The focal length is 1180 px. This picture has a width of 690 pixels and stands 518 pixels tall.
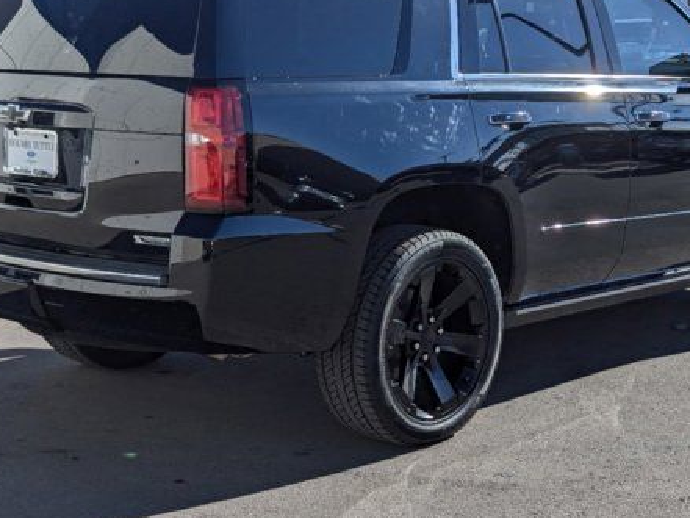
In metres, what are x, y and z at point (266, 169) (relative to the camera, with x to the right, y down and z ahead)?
(-0.25, -0.29, 3.84)

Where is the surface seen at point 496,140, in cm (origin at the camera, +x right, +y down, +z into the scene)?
(59, -46, 456)

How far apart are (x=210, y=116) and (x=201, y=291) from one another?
0.56 metres

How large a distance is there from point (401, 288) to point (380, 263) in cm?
12

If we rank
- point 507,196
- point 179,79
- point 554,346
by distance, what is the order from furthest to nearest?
point 554,346 > point 507,196 > point 179,79

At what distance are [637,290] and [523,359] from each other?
69 centimetres

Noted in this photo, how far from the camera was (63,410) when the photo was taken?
501 centimetres

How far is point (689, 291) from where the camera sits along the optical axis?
7.36 metres

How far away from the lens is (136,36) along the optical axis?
13.0ft

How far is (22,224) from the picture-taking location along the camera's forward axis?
4.22m

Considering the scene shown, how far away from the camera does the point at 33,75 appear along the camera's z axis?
4.18 metres

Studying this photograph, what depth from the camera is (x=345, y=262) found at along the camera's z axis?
4068mm

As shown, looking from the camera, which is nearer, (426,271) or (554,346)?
(426,271)

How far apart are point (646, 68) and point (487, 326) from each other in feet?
5.37

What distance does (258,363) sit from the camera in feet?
18.7

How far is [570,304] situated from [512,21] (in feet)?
4.02

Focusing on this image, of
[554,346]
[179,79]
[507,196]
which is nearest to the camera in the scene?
[179,79]

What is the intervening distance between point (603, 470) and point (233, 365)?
81.3 inches

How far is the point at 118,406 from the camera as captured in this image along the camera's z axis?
5062mm

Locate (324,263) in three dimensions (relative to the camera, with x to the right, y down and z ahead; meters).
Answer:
(-0.07, 0.02, 4.01)

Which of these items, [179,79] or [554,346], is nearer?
[179,79]

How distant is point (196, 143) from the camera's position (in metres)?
3.79
